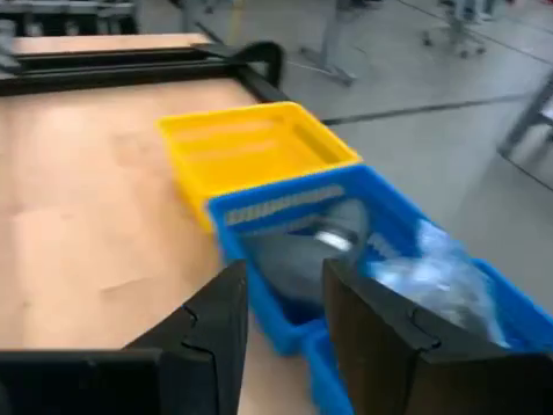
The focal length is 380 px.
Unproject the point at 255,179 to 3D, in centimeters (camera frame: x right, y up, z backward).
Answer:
(-2.2, 2.9, -38.8)

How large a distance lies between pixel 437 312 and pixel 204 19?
3.778m

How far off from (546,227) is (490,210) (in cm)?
26.4

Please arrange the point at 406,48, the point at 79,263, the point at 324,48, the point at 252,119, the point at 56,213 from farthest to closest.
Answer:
the point at 406,48
the point at 324,48
the point at 252,119
the point at 56,213
the point at 79,263

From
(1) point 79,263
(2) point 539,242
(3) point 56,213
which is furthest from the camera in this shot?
(2) point 539,242

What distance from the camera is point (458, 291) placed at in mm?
220

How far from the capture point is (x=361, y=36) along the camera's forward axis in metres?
3.830

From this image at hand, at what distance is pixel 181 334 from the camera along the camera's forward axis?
0.201 feet

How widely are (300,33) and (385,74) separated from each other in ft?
3.263

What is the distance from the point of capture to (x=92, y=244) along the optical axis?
0.921 ft

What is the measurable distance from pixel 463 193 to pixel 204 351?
2217mm

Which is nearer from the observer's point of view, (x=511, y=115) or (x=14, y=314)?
(x=14, y=314)

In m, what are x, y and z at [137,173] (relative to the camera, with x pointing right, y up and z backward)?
(-0.135, 0.033, -0.353)

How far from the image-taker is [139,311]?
0.248 m

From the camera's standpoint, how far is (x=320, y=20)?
407.7 cm

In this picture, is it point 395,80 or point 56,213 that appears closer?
point 56,213

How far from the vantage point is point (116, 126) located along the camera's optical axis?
40.4 cm

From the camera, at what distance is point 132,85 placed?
0.480 meters

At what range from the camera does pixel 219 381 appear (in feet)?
0.196

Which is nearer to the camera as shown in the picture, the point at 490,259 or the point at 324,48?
the point at 490,259

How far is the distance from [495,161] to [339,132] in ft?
3.180

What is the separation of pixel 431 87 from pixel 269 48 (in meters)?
2.964

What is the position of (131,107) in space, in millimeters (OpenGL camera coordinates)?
(-176, 121, -441)
